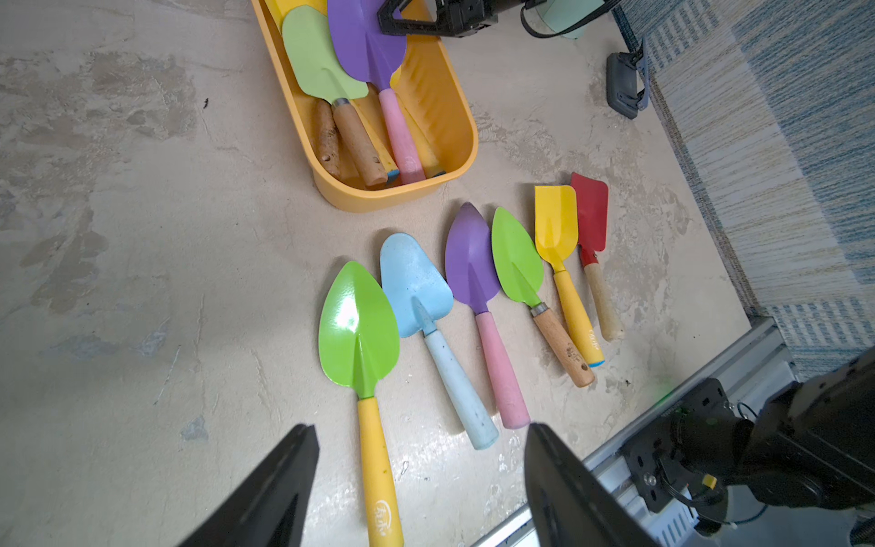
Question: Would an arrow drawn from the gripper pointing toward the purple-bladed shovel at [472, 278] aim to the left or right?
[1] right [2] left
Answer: 1

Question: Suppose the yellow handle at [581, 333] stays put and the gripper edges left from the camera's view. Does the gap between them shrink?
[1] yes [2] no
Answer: 2

